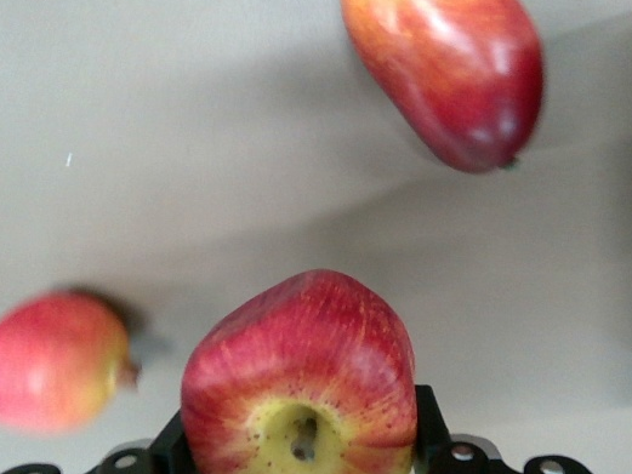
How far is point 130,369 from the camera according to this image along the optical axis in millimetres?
292

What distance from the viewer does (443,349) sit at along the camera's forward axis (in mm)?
302

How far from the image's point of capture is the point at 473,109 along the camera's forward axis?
0.595ft

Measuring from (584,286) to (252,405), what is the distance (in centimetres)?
23.3

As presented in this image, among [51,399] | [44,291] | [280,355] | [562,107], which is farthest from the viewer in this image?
[44,291]

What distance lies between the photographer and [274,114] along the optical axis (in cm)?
24.4

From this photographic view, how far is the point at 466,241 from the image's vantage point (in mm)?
266

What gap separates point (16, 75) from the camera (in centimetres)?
24.7

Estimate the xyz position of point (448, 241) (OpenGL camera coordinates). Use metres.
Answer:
(0.076, -0.003, -0.267)

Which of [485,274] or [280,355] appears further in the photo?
[485,274]

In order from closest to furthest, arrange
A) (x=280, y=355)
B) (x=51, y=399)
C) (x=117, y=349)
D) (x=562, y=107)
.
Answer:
(x=280, y=355) → (x=562, y=107) → (x=51, y=399) → (x=117, y=349)

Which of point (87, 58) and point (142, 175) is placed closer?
point (87, 58)

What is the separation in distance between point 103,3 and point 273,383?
20.4cm

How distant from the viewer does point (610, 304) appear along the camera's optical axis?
0.906 feet

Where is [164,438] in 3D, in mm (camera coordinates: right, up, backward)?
(-40, -53, -127)

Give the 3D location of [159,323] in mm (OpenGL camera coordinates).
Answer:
(-102, -56, -314)

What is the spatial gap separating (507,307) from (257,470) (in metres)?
0.208

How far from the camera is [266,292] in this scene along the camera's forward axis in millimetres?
156

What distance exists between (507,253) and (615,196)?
0.212ft

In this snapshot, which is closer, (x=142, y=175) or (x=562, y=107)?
(x=562, y=107)

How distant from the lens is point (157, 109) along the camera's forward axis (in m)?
0.249

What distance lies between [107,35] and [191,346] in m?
0.194

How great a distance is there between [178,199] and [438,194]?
14.6 centimetres
